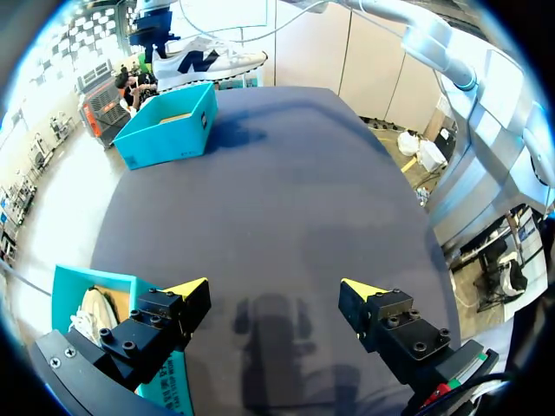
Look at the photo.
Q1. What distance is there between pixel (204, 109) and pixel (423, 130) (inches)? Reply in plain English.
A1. The distance is about 127.3 inches.

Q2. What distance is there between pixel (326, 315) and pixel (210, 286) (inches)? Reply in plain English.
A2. The distance is about 8.6 inches.

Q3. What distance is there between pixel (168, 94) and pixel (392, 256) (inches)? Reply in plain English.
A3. The distance is about 39.5 inches.

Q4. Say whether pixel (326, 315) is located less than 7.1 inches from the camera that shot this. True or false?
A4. False

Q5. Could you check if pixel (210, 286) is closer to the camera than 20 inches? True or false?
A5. True

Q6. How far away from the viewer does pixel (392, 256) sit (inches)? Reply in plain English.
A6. About 13.5 inches.

